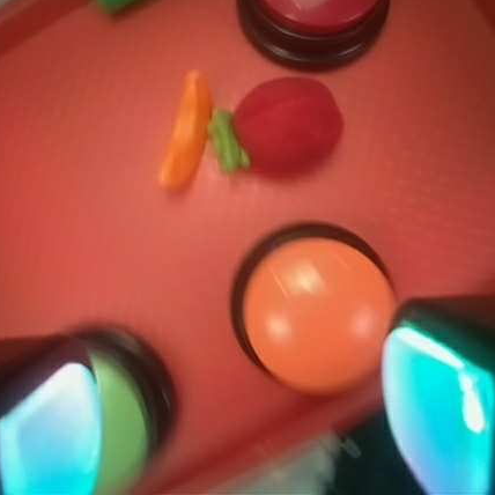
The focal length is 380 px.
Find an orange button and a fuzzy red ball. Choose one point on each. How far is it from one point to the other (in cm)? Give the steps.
Orange button: pixel (316, 311), depth: about 18.4 cm
Fuzzy red ball: pixel (290, 123), depth: about 19.7 cm
Offset across the image: about 9.5 cm
Depth offset = 19.7 - 18.4 = 1.3 cm
Total distance = sqrt(offset across the image^2 + depth offset^2) = sqrt(9.5^2 + 1.3^2) = 9.6 cm
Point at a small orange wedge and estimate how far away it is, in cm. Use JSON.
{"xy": [185, 131], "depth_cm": 21.5}
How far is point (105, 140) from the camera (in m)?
0.234
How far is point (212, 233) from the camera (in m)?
0.229
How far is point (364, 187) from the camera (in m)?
0.229
